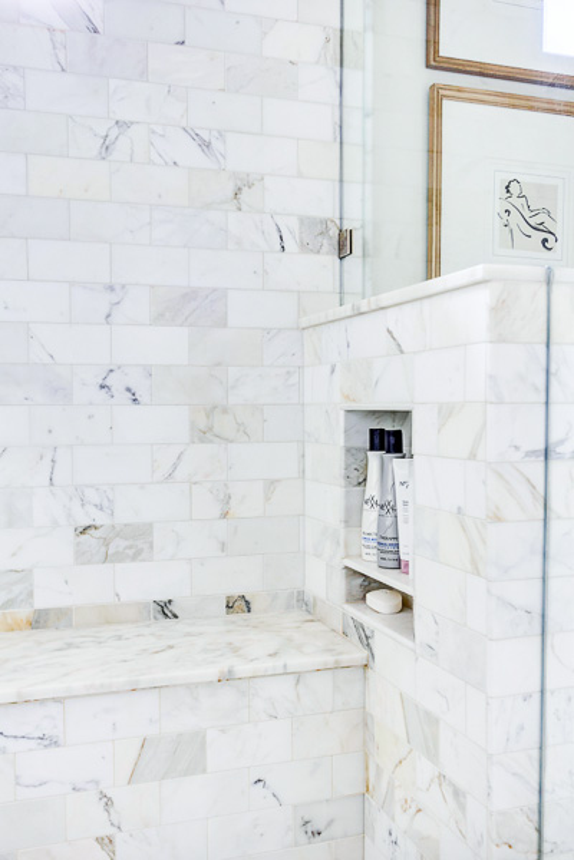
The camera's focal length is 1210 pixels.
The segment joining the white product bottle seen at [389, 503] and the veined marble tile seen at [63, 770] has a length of 0.68m.
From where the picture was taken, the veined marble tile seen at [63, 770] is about 1.89m away.
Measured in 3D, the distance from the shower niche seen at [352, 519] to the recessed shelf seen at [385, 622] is 0.22m.
